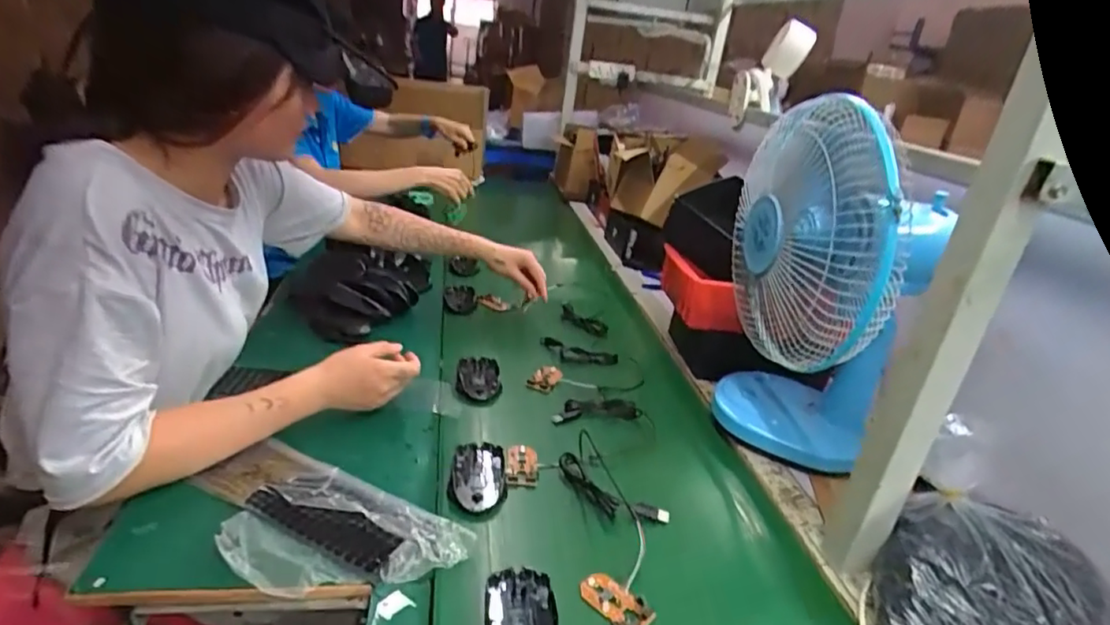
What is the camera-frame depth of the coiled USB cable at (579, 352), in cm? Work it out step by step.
Edges: (540, 342), (617, 362)
Real span parallel to the image plane ~ 13.6 cm
Span in the image = sqrt((617 - 540)**2 + (362 - 342)**2) = 80 px
Focal length ~ 590 px
Depth = focal length * real span / span in the image = 590 * 13.6 / 80 = 100.3 cm
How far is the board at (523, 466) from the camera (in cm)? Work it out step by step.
Edges: (522, 444), (522, 487)
Real span parallel to the image plane ~ 5.2 cm
Span in the image = 487 - 444 = 43 px
Depth = focal length * real span / span in the image = 590 * 5.2 / 43 = 71.3 cm
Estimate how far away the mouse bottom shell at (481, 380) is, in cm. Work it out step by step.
Edges: (478, 357), (478, 404)
Real span parallel to the image plane ~ 7.2 cm
Span in the image = 404 - 357 = 47 px
Depth = focal length * real span / span in the image = 590 * 7.2 / 47 = 90.4 cm
